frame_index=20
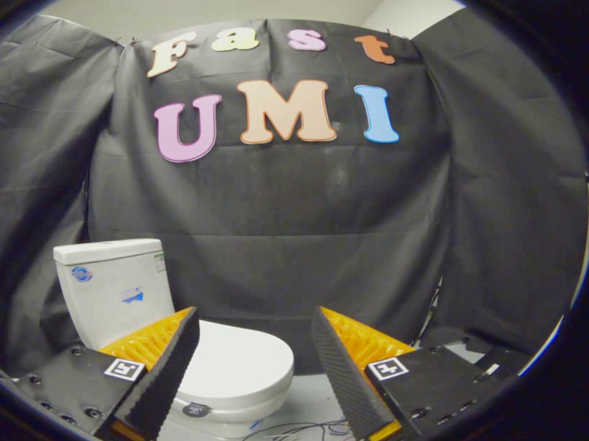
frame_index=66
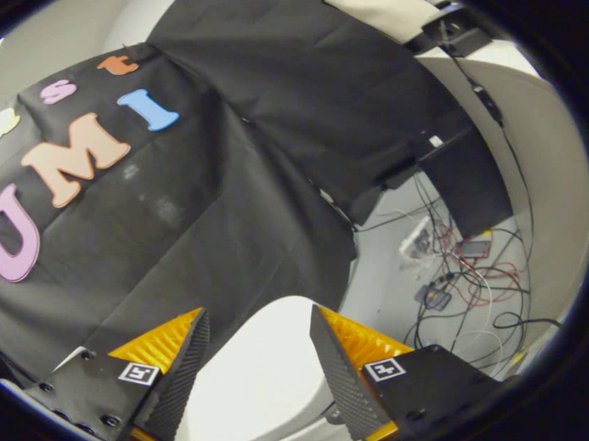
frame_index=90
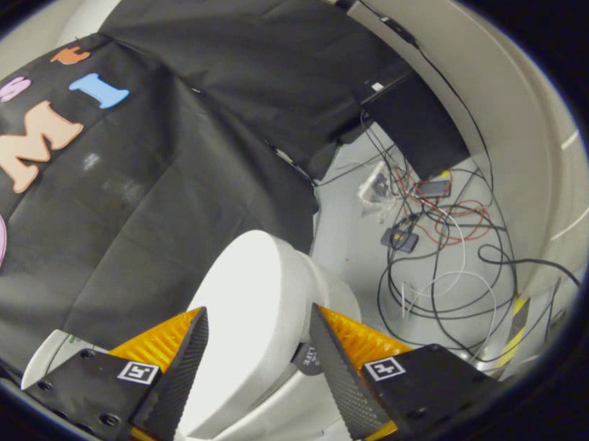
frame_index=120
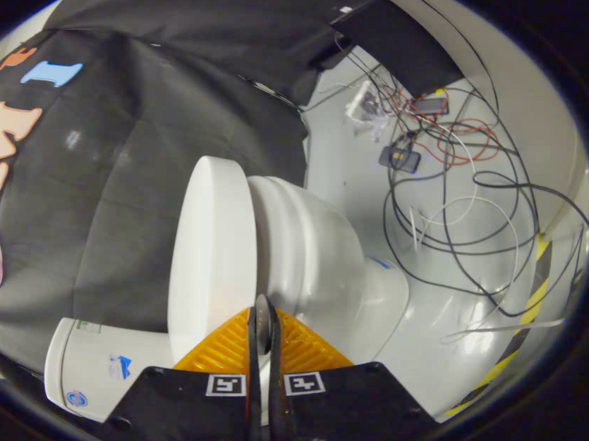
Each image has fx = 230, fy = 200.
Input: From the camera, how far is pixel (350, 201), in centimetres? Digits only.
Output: 65.5
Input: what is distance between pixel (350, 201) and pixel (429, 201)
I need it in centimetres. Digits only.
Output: 25.7
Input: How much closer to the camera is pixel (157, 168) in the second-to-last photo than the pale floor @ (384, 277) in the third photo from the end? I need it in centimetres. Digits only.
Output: 10.8
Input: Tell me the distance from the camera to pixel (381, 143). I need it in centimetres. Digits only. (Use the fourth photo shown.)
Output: 58.7
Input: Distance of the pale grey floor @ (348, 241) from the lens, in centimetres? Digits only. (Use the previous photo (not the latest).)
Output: 80.9
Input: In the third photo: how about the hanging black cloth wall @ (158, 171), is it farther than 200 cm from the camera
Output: no
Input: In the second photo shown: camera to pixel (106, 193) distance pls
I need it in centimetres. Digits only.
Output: 55.6
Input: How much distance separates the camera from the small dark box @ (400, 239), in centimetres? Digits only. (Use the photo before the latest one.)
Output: 60.7
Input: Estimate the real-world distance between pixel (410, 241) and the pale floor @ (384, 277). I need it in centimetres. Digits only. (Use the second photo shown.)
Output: 18.9
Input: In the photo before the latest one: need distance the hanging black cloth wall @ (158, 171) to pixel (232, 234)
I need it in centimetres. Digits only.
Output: 39.0
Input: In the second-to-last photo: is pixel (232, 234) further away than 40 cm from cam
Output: yes
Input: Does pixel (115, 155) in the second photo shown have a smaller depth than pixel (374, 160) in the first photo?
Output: yes
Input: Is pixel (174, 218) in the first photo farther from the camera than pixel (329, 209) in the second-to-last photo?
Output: no
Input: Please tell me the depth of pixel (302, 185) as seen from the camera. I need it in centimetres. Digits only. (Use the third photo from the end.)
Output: 104.6
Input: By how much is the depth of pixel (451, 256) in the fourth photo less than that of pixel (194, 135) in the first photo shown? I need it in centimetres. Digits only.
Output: 41.2
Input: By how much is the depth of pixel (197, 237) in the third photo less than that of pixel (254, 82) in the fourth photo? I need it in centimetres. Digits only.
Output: 11.5
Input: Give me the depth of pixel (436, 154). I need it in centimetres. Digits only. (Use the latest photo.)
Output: 42.6
